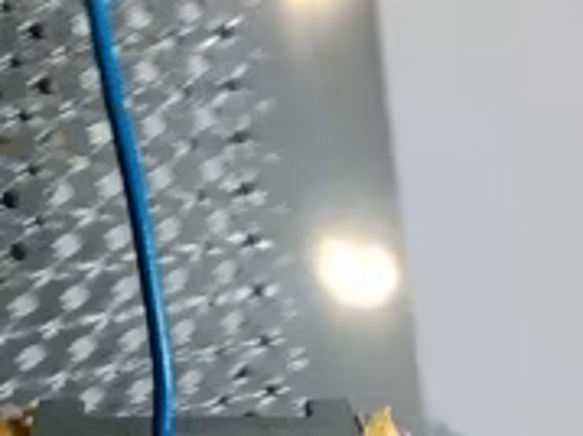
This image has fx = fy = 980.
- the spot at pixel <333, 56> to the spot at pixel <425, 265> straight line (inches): 4
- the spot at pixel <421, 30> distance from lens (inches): 17
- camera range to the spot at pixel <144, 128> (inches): 15
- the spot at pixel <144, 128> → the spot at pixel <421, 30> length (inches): 5
